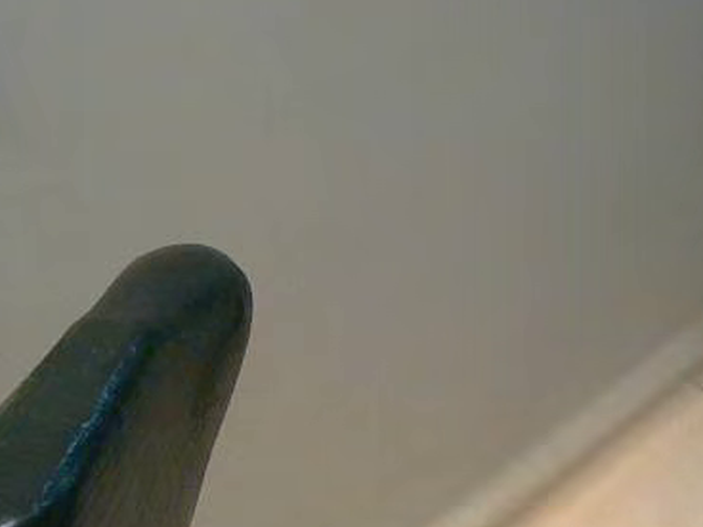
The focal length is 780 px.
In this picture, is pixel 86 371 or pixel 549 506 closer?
pixel 86 371

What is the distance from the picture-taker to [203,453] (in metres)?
0.090

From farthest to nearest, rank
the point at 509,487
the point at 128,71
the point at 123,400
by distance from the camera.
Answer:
the point at 509,487, the point at 128,71, the point at 123,400

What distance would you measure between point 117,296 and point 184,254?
12 millimetres

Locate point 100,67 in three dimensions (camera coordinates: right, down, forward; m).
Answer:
(-0.101, -0.079, 0.323)

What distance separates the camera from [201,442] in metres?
0.088

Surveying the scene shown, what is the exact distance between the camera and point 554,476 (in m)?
0.841

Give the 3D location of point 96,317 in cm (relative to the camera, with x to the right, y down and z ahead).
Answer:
(-2.8, 0.6, 9.1)

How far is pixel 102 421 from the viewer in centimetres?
6.8

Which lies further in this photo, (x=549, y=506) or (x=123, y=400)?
(x=549, y=506)

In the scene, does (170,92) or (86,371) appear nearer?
(86,371)

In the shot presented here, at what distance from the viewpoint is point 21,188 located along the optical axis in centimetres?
33.3

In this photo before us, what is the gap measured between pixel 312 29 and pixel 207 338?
11.96 inches

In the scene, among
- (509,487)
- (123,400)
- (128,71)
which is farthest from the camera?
(509,487)

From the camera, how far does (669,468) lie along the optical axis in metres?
0.845

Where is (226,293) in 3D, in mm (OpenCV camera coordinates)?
(-15, 4, 96)

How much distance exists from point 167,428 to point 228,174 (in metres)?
0.319

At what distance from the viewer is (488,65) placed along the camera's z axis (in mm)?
445

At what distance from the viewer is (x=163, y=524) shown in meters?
0.078

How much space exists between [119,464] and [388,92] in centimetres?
36.5

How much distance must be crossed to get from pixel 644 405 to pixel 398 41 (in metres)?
0.636

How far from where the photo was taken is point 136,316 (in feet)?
0.269
